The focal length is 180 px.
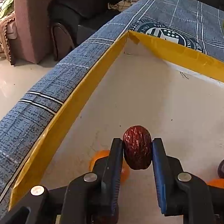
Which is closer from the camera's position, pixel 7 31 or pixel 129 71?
pixel 129 71

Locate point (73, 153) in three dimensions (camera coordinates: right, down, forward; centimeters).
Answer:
(-3.9, 4.2, 17.1)

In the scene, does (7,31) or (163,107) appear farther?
(7,31)

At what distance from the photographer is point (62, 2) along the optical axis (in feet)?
3.305

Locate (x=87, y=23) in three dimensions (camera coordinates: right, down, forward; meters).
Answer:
(-0.183, -0.580, 1.052)

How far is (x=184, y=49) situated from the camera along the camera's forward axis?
0.241m

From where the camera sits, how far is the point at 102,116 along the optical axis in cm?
20.0

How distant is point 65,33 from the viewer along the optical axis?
1.159 m

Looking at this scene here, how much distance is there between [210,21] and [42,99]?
49.9 centimetres

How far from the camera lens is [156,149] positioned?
0.103 m

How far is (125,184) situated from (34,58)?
4.495ft

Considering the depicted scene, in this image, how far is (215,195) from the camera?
2.58 inches

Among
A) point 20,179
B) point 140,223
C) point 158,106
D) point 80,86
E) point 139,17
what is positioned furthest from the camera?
point 139,17

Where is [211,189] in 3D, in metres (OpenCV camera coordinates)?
(0.047, 0.040, 0.070)

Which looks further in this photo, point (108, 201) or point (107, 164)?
point (107, 164)

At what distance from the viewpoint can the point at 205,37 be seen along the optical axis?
1.140 ft

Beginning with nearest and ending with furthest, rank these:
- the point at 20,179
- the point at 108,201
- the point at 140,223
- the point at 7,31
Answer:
the point at 108,201 < the point at 20,179 < the point at 140,223 < the point at 7,31

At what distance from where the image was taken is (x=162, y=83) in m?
0.241

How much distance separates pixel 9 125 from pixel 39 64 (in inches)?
53.53

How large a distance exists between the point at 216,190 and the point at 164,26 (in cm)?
36.1

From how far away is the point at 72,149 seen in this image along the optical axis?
6.80 inches

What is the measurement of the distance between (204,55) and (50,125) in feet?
0.767

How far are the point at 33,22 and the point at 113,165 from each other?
4.165 ft
